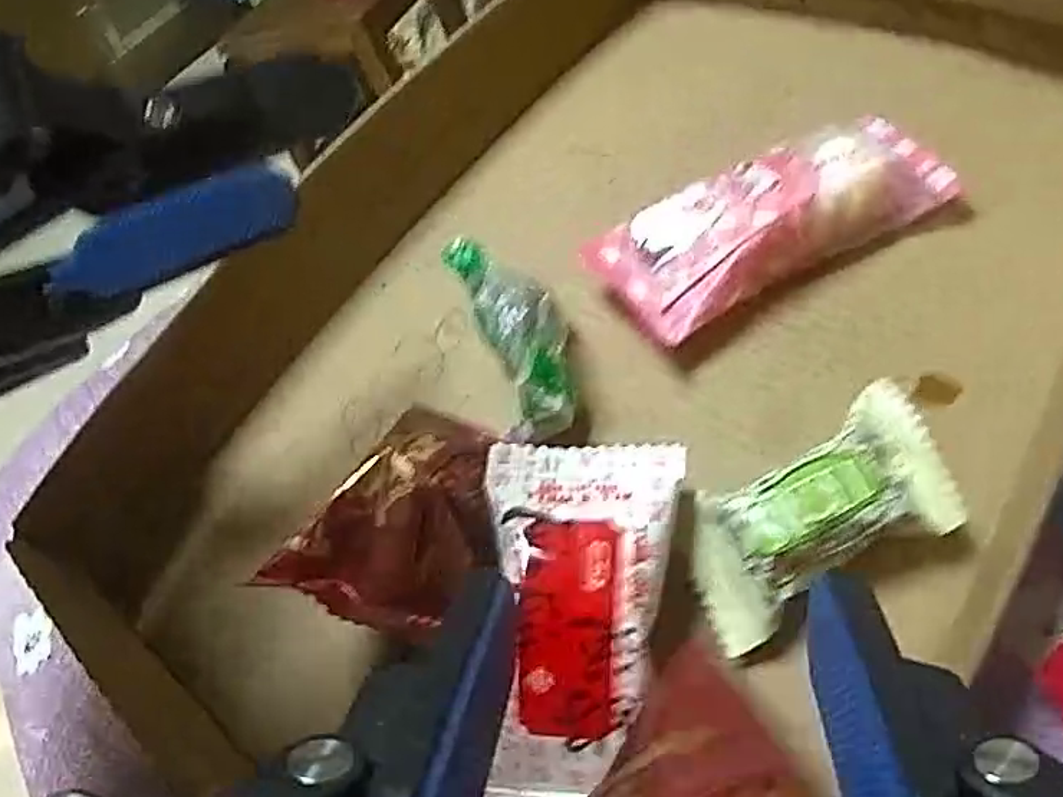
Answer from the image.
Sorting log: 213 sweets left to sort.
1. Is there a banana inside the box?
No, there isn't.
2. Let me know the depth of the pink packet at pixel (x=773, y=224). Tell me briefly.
Somewhere near 21.1 cm.
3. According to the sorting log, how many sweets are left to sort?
There are 213 sweets left to sort.
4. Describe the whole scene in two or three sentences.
An open cardboard box holds several individually wrapped treats in pink, green, red and white packaging. Two blue-tipped gripper jaws reach in from the bottom of the view. Outside the box there is a purplish surface and some dark equipment with a blue part.
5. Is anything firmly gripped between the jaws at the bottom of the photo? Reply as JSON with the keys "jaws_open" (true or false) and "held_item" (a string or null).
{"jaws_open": true, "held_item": null}
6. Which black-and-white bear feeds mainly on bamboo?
The giant panda
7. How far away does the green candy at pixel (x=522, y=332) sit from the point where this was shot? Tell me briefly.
I'd estimate 20.2 cm.
